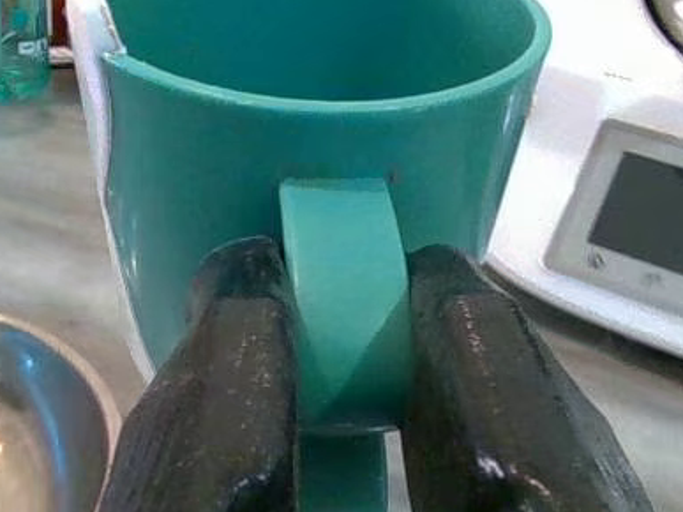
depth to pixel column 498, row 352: 70 mm
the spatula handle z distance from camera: Not in this picture
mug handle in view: Yes
